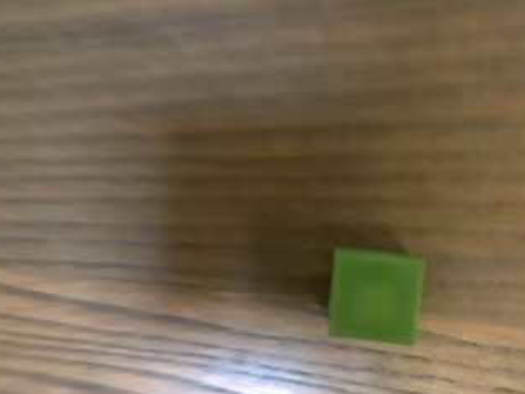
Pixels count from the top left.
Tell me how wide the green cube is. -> roughly 1.0in
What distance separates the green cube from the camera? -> Estimated at 6.4in.
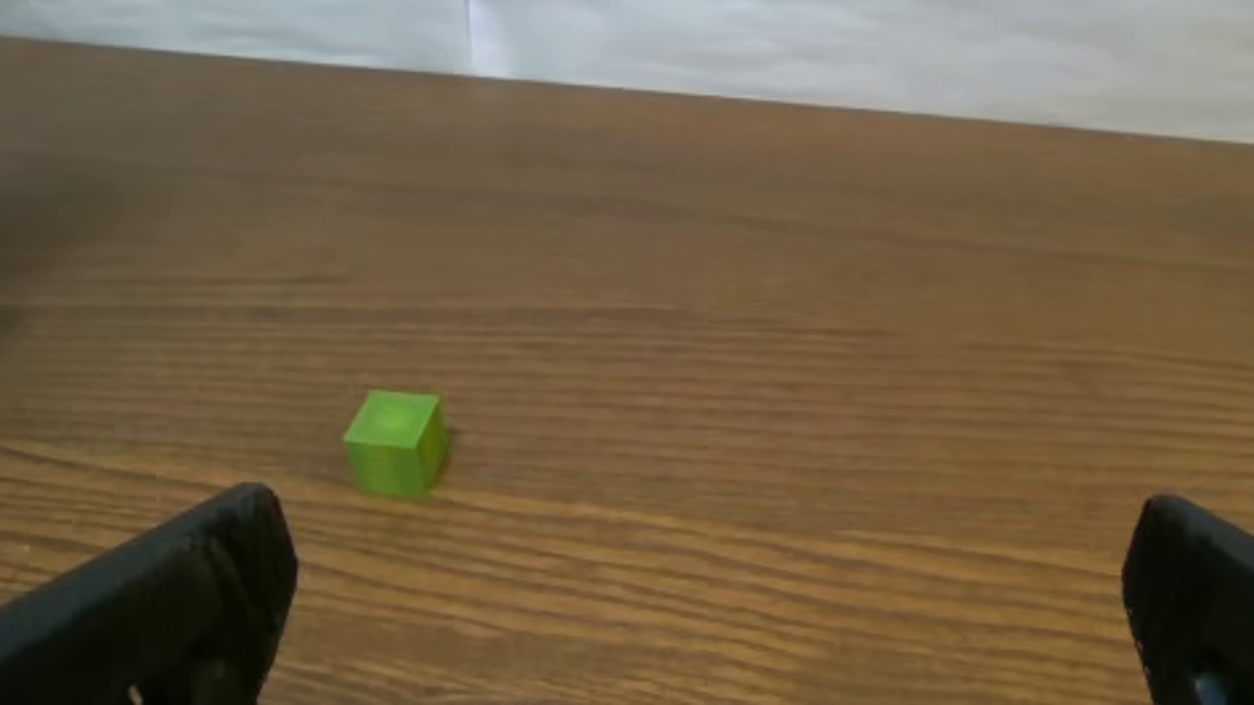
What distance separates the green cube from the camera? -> Estimated at 12.2in.
